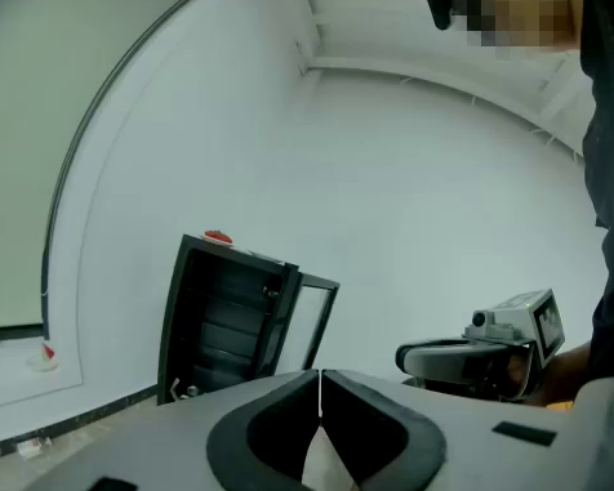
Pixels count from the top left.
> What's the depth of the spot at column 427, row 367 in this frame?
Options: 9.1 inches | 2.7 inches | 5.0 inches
5.0 inches
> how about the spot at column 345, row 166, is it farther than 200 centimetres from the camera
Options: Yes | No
No
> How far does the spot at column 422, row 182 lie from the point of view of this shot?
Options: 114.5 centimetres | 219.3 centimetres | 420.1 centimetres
114.5 centimetres
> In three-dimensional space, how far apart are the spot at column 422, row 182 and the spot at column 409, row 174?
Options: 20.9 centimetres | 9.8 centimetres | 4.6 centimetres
9.8 centimetres
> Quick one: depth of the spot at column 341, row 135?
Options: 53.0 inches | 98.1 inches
53.0 inches
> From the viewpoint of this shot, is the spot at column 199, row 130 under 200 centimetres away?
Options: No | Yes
Yes
